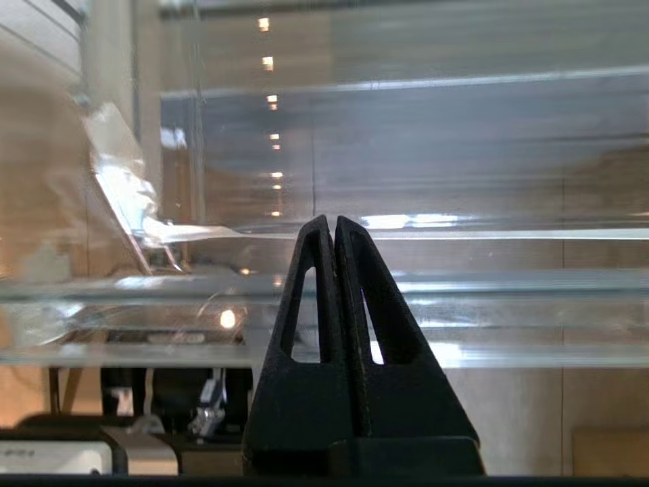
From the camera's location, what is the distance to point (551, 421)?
1066 mm

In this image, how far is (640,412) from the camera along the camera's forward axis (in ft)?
3.44

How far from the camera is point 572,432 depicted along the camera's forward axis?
106.4cm

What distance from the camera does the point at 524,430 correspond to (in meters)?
1.07

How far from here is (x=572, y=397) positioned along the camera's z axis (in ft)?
3.47

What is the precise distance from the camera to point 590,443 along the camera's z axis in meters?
1.06
